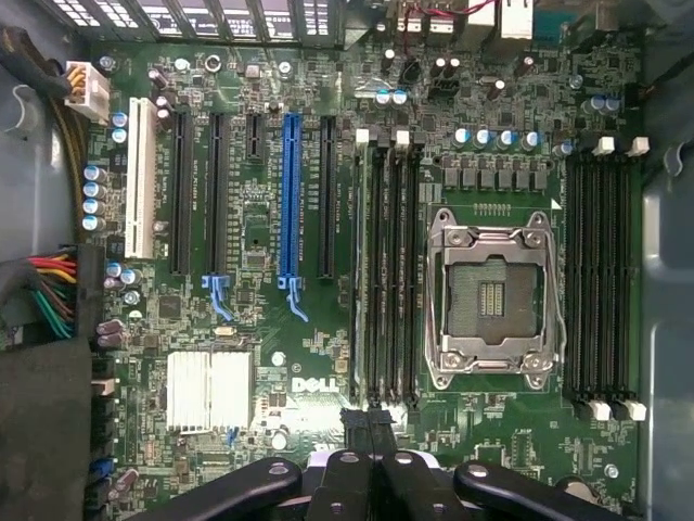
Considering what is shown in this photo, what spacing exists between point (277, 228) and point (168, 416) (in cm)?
11.8

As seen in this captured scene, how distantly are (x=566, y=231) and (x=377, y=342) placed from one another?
12.9 cm

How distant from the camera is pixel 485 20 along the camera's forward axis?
0.727 feet

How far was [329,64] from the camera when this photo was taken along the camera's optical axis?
0.25 meters

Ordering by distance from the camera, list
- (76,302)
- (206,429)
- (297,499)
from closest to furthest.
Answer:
(297,499) → (76,302) → (206,429)

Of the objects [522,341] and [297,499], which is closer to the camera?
[297,499]

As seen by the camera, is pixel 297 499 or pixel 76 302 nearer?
pixel 297 499

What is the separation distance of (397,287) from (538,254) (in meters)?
0.08

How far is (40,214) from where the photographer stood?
0.21 meters

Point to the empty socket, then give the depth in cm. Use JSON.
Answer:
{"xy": [495, 294], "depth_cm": 24.5}

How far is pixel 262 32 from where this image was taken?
232 mm

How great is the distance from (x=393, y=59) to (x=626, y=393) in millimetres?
230

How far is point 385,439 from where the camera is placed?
0.12 metres

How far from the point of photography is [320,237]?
0.794 ft

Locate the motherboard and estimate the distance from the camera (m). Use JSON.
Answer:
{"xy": [260, 217], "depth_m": 0.243}

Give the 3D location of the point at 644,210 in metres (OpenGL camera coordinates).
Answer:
(0.179, 0.033, -0.253)

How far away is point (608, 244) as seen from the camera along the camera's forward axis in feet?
0.81

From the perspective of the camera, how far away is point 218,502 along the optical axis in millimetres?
79

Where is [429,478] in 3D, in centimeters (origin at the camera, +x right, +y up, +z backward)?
(1.8, -4.6, -9.1)
